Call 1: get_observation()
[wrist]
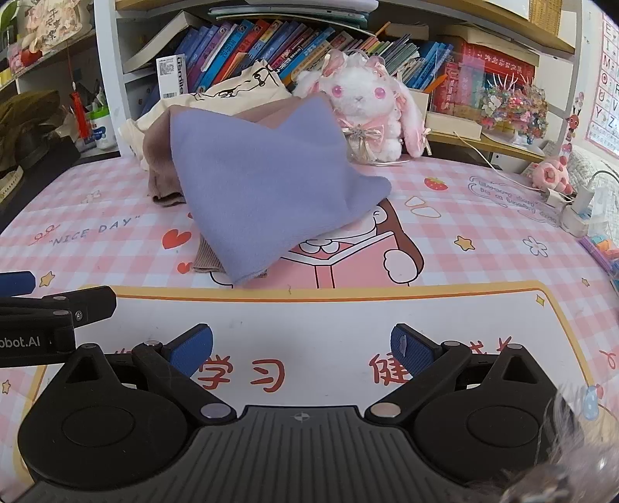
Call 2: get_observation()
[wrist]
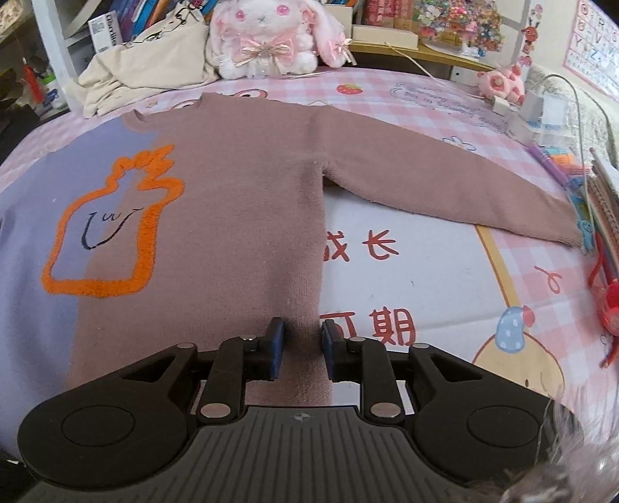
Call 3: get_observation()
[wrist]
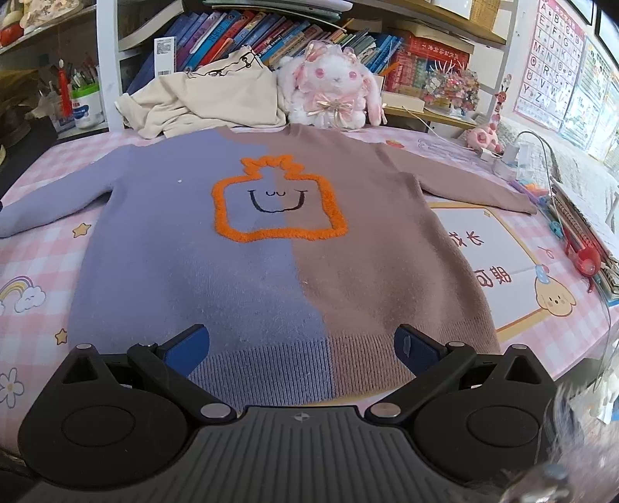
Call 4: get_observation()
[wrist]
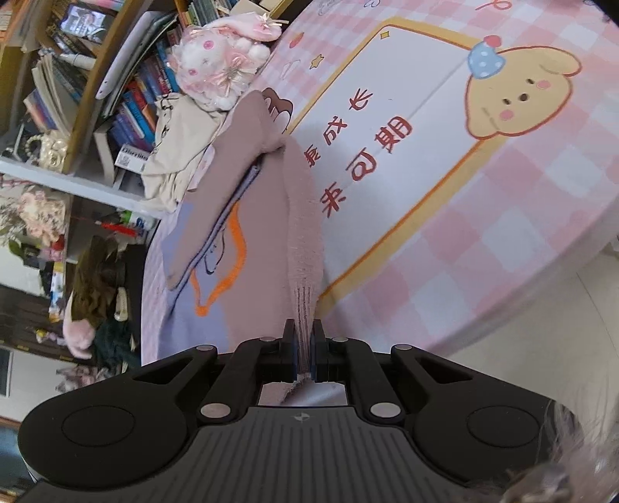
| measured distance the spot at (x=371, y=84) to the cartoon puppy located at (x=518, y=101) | 14cm. |
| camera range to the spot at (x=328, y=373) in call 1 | 19cm. |
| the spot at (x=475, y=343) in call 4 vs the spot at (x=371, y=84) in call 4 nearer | The spot at (x=475, y=343) in call 4. |
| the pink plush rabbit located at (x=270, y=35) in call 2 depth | 33cm. |
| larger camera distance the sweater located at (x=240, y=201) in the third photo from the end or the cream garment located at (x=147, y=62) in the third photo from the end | The cream garment. |
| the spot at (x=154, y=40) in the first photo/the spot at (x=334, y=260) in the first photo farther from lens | The spot at (x=154, y=40) in the first photo. |
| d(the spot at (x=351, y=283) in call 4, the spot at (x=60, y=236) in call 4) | 100cm. |
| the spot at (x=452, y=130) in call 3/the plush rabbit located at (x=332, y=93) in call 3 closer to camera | The plush rabbit located at (x=332, y=93) in call 3. |
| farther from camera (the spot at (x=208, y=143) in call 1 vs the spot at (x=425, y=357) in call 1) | The spot at (x=208, y=143) in call 1. |
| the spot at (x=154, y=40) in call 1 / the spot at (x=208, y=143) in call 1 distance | 37cm. |
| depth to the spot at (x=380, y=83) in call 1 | 35cm. |
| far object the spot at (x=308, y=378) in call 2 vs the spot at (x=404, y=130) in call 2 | The spot at (x=404, y=130) in call 2. |
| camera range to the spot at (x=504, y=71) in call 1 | 39cm. |
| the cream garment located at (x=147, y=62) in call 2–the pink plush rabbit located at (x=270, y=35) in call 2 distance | 23cm. |
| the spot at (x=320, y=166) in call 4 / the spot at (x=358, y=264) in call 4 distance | 10cm. |
